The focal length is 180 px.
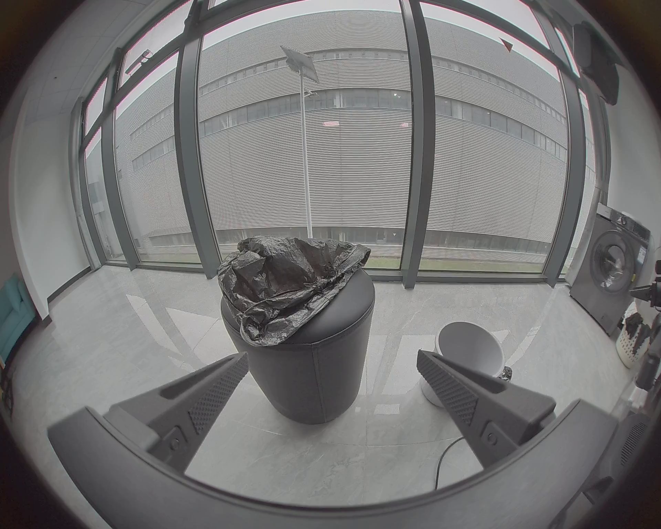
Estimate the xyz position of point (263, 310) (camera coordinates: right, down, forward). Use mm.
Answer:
(-63, 43, 154)

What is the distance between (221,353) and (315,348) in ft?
1.418

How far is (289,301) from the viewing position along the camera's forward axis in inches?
6.73

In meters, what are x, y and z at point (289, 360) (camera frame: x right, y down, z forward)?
(-0.043, 0.100, 0.167)

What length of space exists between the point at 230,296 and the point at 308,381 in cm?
13.5

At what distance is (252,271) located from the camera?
0.176 meters

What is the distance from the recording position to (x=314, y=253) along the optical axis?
22.0 centimetres

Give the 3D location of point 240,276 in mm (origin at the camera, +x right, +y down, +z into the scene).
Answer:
(-95, 13, 172)

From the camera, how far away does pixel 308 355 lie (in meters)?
0.167

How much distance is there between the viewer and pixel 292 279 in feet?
0.655

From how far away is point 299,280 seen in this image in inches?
7.97

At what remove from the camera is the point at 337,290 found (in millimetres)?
205

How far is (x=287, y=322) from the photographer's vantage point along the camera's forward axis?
15.5 cm
